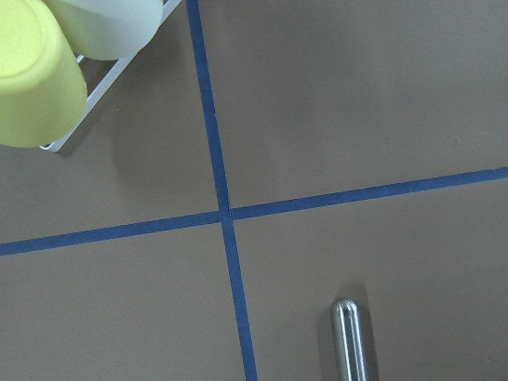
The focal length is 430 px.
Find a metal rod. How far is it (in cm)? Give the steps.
Pixel: (343, 310)
Edge pixels: (339, 374), (366, 371)
Size in the image = sqrt((366 - 339)^2 + (374 - 371)^2) = 27 px
Actual size: about 2.2 cm
Depth = focal length * actual size / size in the image = 430 * 2.2 / 27 = 35.0 cm
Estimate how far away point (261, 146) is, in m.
0.362
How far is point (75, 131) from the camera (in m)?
0.352
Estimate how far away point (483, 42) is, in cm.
37.3
